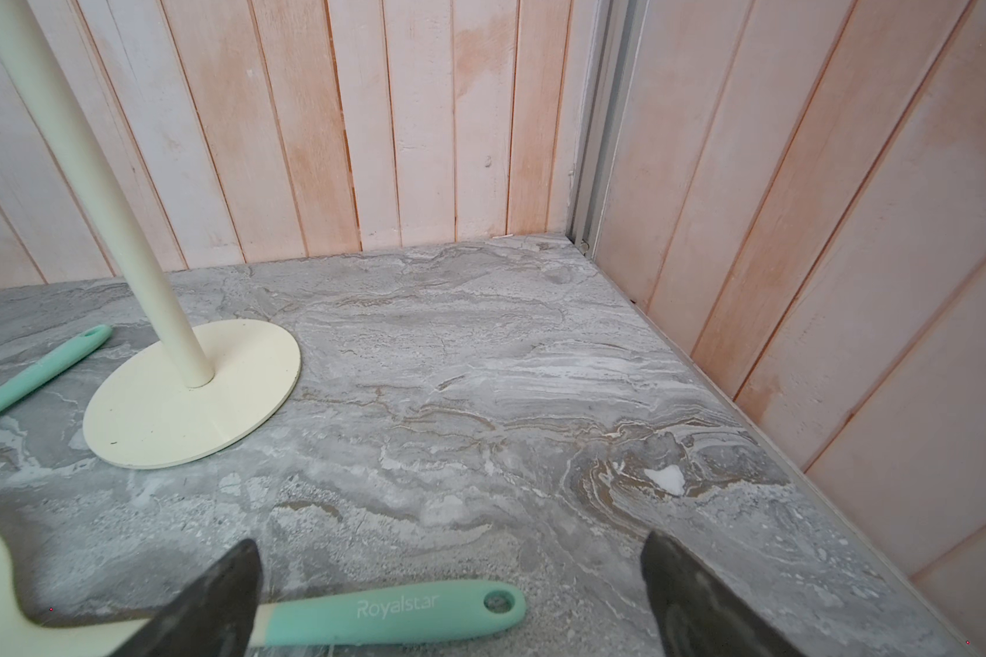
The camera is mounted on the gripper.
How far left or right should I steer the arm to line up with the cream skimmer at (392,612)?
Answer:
2.9 cm left
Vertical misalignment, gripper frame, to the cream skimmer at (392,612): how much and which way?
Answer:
8.6 cm down
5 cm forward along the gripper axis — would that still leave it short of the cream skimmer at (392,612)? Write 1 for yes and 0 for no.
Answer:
0
